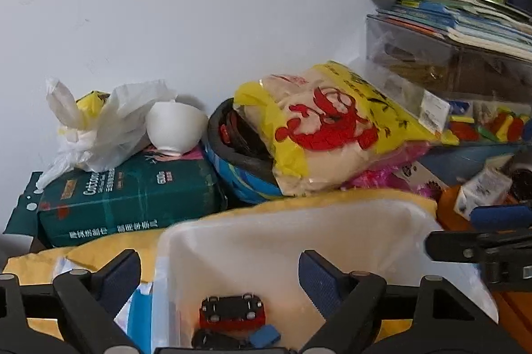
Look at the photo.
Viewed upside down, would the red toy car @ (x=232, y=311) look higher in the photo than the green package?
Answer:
Yes
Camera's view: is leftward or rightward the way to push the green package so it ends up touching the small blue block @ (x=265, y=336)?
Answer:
Rightward
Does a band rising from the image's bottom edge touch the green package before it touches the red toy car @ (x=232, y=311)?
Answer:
No
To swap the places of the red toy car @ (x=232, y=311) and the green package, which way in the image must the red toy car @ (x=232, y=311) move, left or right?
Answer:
Left
